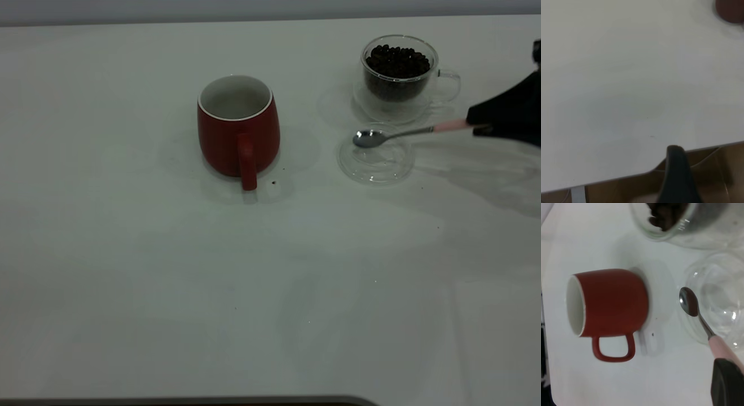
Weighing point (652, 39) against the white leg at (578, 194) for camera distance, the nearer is point (652, 39).
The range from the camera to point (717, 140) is 19.0 inches.
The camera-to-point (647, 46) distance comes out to 21.9 inches.
